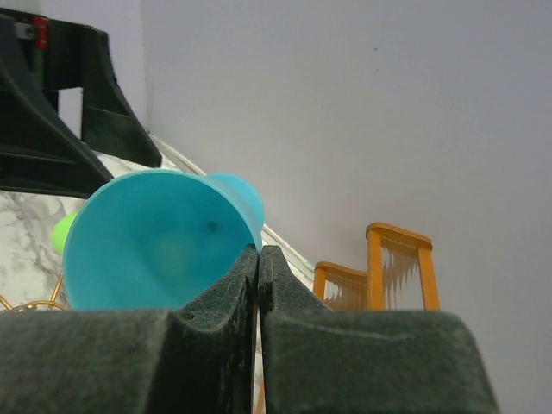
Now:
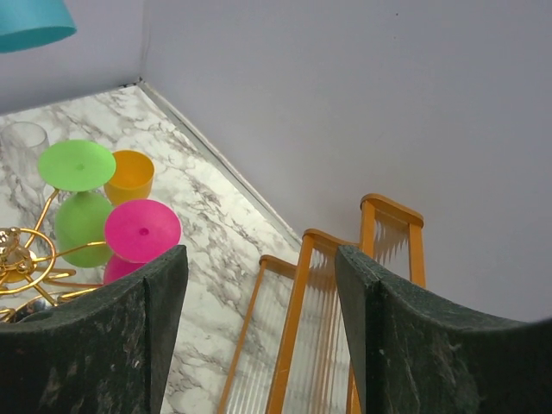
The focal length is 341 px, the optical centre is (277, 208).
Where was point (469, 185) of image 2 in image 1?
[473, 201]
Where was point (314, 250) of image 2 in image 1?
[327, 282]
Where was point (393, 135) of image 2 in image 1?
[390, 161]
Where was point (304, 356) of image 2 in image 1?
hidden
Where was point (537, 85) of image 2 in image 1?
[522, 100]
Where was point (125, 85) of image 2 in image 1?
hidden
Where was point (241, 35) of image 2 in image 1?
[234, 83]
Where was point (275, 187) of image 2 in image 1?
[285, 221]
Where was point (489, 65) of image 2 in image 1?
[471, 86]
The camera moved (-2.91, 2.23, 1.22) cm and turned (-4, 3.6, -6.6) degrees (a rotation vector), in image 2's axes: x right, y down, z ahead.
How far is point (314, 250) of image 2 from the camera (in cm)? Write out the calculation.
In image 1: (327, 282)
Lens distortion: small
Without the rotation = (327, 282) rotated by (4, -3.6, 6.6) degrees = (298, 261)
Disparity in x = 298 - 314 = -16 px
Pixels from centre = 298 - 277 = 21 px
Depth = (focal length * move right - pixels from centre * move ahead) / disparity = (341 * (-2.91) - 21 * 1.22) / (-16) = (-992.31 - 25.62) / (-16) = -1017.93 / (-16) = 63.6 cm
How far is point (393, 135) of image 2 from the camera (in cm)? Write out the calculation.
In image 1: (390, 161)
Lens distortion: small
Without the rotation = (390, 161) rotated by (4, -3.6, 6.6) degrees = (374, 150)
Disparity in x = 374 - 393 = -19 px
Pixels from centre = 374 - 277 = 97 px
Depth = (focal length * move right - pixels from centre * move ahead) / disparity = (341 * (-2.91) - 97 * 1.22) / (-19) = (-992.31 - 118.34) / (-19) = -1110.65 / (-19) = 58.5 cm
